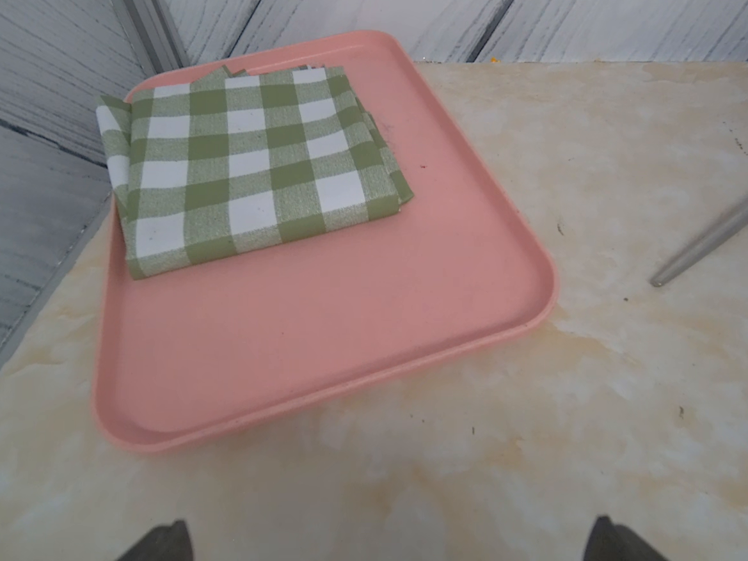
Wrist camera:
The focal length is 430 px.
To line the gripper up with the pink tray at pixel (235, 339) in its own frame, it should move 3 inches to the left and 1 inch down.
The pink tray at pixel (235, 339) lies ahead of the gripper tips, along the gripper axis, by 4 inches.
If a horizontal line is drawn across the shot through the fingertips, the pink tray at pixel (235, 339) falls above it.
